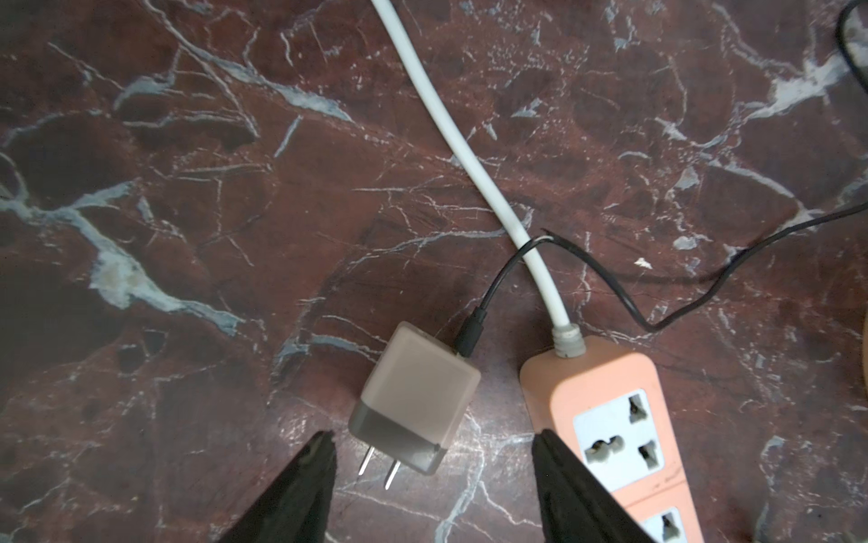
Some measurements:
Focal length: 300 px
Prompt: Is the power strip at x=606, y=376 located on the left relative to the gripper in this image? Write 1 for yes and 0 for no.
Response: 0

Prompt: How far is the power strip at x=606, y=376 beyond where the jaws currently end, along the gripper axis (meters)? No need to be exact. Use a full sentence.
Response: In the gripper's forward direction, the gap from the tips to the power strip at x=606, y=376 measures 0.03 m.

